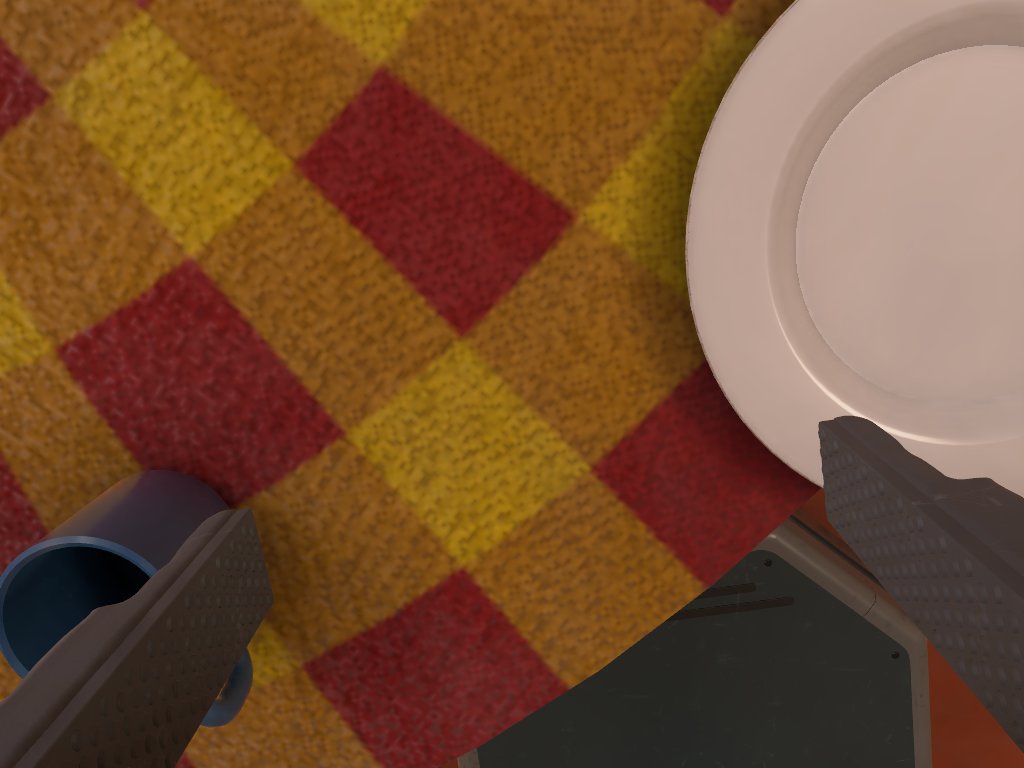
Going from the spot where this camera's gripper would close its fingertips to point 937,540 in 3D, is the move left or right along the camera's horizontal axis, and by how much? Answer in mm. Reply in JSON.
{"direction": "right", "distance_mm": 60}

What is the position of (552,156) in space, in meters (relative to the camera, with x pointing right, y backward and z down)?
(0.016, -0.366, -0.092)

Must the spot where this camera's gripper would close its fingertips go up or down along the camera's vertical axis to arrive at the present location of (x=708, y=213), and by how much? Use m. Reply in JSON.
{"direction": "up", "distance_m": 0.096}

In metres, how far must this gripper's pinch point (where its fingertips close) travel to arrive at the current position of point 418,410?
0.192

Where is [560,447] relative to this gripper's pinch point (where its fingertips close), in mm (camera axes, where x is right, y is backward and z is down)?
(15, -190, -2)

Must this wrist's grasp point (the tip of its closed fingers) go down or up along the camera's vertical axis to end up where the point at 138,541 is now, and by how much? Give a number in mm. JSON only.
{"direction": "down", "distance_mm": 28}

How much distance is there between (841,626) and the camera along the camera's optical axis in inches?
39.03

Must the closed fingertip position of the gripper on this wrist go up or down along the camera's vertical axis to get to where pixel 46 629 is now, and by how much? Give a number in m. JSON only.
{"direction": "down", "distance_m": 0.066}

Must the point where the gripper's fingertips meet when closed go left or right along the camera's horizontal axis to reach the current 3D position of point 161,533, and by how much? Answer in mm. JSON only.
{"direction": "left", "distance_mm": 139}

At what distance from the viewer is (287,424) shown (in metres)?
0.394

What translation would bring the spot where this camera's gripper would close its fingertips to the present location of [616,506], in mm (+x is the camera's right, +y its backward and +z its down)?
(41, -196, 25)

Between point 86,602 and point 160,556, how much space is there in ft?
0.249

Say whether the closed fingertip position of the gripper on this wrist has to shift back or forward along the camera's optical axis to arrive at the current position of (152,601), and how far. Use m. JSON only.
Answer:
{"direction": "back", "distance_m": 0.044}

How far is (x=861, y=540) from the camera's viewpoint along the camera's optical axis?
0.179m

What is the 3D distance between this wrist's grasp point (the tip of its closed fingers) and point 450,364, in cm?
18.8

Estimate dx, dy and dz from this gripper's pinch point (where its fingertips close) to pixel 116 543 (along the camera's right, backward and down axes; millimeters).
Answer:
(-147, -115, 27)

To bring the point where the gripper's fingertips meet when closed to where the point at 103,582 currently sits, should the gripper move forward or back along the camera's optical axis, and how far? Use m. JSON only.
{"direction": "forward", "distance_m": 0.189}

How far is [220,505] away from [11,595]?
8.7 cm

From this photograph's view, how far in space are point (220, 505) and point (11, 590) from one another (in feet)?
0.287

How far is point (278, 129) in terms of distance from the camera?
1.192 feet
